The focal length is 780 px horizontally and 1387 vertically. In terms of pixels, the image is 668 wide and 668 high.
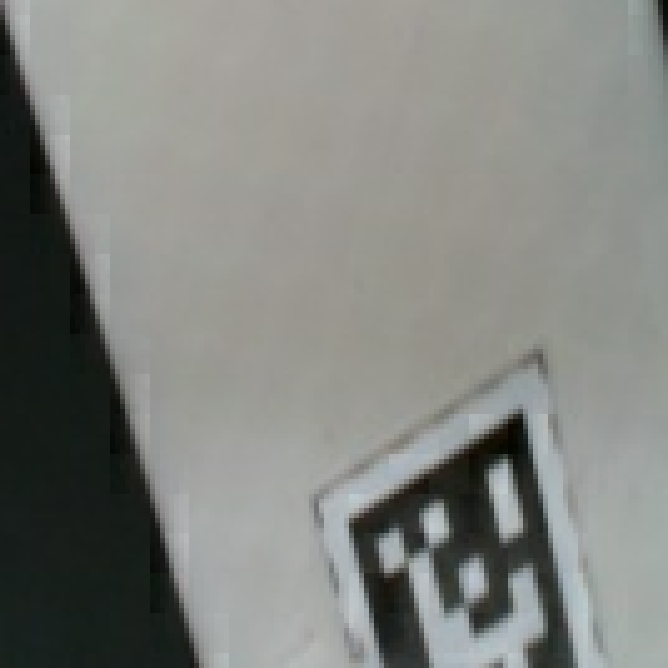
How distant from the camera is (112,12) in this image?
0.077m

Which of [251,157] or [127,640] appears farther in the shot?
[127,640]

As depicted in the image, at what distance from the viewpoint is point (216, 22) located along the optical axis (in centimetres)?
7.6

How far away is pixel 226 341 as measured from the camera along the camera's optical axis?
0.081 m

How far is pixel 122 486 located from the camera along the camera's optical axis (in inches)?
10.60

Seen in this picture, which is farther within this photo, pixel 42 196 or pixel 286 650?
pixel 42 196

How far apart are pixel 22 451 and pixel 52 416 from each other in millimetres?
13

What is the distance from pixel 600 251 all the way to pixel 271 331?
3.3 centimetres

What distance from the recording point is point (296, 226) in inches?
3.09

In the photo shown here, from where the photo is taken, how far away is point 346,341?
8.0cm

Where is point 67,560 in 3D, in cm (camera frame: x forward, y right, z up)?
(27.5, -9.2, -4.4)

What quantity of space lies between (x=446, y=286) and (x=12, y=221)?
21.1 cm

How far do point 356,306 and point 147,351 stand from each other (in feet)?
0.071

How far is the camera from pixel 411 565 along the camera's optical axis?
0.084 meters

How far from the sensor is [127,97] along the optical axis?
0.255 feet

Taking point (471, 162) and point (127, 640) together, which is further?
point (127, 640)

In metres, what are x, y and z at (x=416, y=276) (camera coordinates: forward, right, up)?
(0.079, 0.008, 0.003)

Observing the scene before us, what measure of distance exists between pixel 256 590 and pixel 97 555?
205mm

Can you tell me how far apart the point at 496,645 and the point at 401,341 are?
0.022 m

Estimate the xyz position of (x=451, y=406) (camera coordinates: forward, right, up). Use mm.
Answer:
(81, 12, -4)

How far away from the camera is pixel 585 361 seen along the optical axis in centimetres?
7.9
